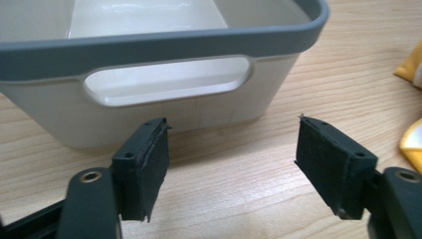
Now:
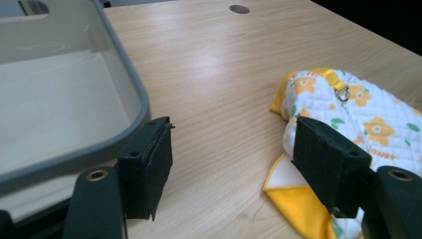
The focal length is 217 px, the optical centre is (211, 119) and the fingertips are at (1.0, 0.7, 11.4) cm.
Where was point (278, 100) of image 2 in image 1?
[409, 63]
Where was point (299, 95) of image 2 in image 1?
out of view
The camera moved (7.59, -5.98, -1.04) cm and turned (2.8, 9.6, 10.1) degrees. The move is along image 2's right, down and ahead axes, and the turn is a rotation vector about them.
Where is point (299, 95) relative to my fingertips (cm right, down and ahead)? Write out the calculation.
Same point in image 1: out of view, so can't triangulate
Depth ≈ 22.7 cm
Right of the camera = (x − centre x) × depth / focal length = (299 − 211) × 22.7 / 217 = 9.2 cm
Down from the camera = (y − centre y) × depth / focal length = (95 − 119) × 22.7 / 217 = -2.5 cm
Offset = (right, down, depth) − fingertips = (9.2, -2.5, 22.7) − (1.0, 0.7, 11.4) = (8.2, -3.2, 11.3) cm
Between the fingers? no
